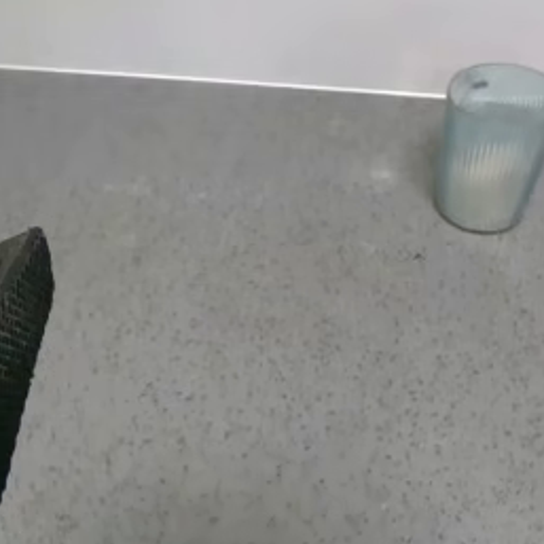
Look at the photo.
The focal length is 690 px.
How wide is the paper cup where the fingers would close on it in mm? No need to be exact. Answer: not in the image
